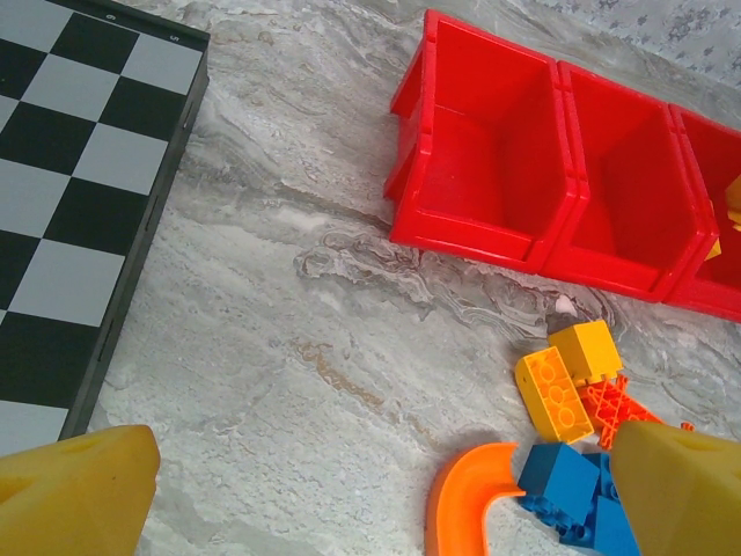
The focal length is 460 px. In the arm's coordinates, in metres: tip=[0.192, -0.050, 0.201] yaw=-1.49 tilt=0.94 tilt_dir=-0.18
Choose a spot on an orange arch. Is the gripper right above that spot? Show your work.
Orange arch: pixel (466, 495)
Where the gripper would land: (270, 478)
Offset right in the image ≈ 0.118 m
Offset up in the image ≈ -0.008 m
Image right, in the arm's axes = (cos(yaw), sin(yaw)) = (cos(-1.49), sin(-1.49)) = (0.081, -0.997)
Image up, in the arm's axes = (-sin(yaw), cos(yaw)) = (0.997, 0.081)
Move = offset right · image right + offset up · image up = 0.118 · (0.081, -0.997) + (-0.008) · (0.997, 0.081) = (0.002, -0.118) m
New position = tip + move = (0.192, -0.050) + (0.002, -0.118) = (0.194, -0.168) m
Length of the move = √(0.002² + (-0.118)²) = 0.118 m
Lined up (within 0.02 m)? 0.118 ≥ 0.02, so no
